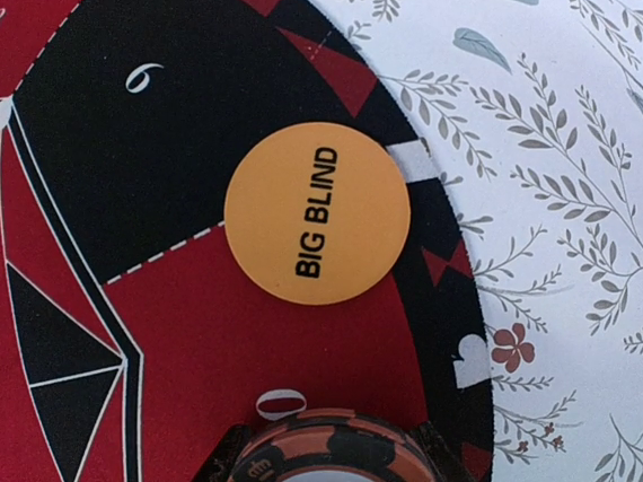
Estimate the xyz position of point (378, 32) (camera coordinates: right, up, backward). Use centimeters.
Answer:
(1.8, 6.9, -11.3)

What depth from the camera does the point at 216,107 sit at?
0.351ft

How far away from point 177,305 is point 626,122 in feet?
0.550

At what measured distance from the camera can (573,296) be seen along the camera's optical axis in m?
0.101

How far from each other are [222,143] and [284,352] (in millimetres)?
60

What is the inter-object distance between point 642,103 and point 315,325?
0.502ft

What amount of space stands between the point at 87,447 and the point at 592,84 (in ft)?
0.706

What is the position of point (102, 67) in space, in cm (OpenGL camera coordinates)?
(-7.7, 6.1, -11.0)

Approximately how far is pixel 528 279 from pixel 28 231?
0.522ft

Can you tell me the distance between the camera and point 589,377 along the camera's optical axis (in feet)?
0.320

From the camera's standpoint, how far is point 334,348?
0.098 m

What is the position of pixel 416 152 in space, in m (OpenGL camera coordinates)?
(0.027, 0.025, -0.105)

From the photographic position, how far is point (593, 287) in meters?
0.102

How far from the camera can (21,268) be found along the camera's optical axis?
0.101m

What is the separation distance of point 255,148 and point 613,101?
13.2 cm

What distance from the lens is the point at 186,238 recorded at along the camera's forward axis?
0.102 meters

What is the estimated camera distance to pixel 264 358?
0.321 feet

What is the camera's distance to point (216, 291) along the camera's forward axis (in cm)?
10.0
